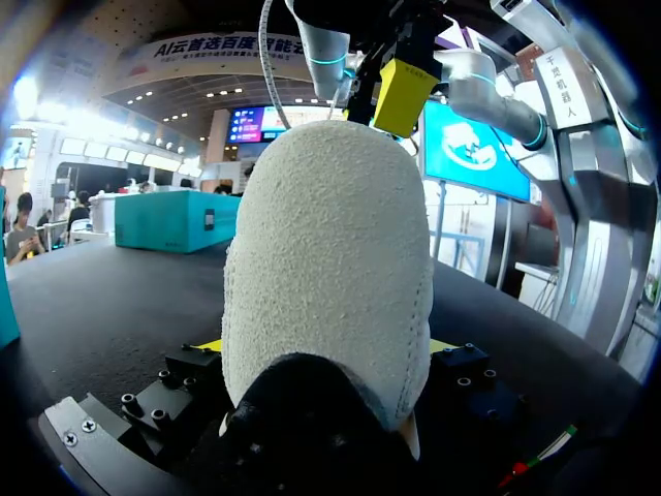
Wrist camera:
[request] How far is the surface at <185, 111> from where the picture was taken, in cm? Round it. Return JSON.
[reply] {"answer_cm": 496}
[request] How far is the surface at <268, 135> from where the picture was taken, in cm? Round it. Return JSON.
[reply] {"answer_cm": 645}
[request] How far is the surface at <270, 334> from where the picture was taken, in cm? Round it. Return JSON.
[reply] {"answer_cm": 5}
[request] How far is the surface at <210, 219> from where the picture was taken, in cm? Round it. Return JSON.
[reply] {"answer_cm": 50}
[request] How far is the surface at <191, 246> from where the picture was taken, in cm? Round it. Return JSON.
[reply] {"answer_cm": 42}
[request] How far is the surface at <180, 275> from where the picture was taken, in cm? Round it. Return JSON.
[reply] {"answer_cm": 28}
